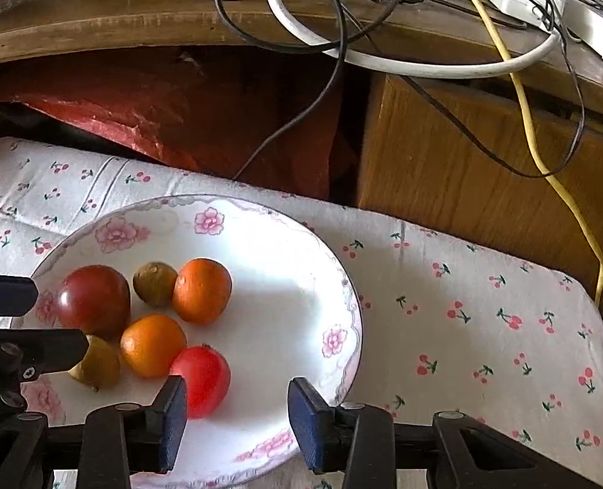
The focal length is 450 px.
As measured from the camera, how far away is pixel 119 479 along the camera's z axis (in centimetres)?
6.4

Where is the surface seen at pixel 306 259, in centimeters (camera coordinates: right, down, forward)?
(0.3, 0.8, 25.3)

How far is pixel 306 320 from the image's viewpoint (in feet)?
0.783

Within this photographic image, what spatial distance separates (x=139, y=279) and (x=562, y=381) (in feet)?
0.848

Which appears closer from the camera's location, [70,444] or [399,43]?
[70,444]

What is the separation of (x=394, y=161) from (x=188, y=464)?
0.710 ft

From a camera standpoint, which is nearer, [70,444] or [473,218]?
[70,444]

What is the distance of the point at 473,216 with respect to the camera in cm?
29.9

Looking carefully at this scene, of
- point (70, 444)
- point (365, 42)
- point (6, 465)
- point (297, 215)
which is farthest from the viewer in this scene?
point (297, 215)

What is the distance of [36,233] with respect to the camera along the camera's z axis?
0.923ft

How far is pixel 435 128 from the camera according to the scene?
265 millimetres

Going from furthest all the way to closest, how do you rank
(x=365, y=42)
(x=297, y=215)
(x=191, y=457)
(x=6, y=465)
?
(x=297, y=215)
(x=365, y=42)
(x=191, y=457)
(x=6, y=465)

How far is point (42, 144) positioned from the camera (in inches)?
13.78

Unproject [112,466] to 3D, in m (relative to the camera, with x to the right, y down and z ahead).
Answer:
(-0.033, 0.040, 0.068)

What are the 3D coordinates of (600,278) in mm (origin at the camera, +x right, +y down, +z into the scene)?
(231, 21, 288)

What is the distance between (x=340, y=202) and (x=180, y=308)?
24.3cm

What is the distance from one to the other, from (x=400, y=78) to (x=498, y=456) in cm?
22.3

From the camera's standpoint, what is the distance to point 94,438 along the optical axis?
7.8 cm

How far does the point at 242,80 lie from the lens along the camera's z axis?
0.387 meters

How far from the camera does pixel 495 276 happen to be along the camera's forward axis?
0.280m

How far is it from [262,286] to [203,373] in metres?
0.073

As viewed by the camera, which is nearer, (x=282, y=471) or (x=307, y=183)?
(x=282, y=471)

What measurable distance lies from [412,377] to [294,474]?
84mm
